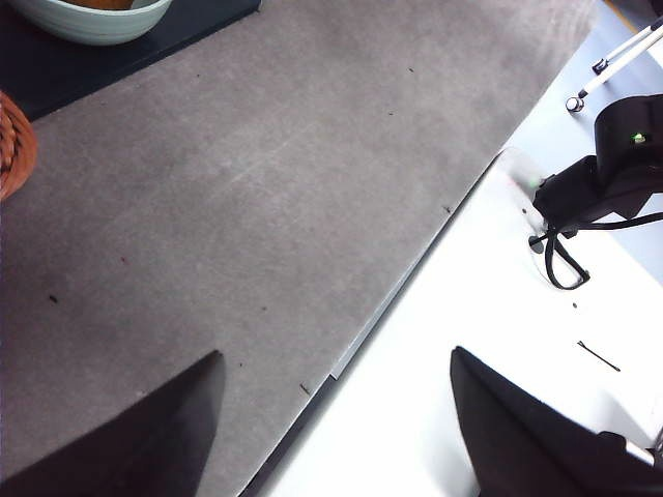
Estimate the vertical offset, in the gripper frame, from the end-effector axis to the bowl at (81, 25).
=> up 10 cm
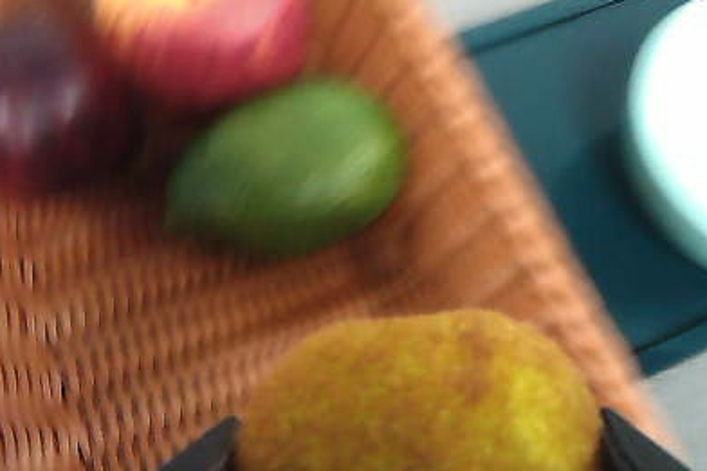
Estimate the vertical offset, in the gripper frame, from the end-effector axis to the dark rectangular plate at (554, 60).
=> up 2 cm
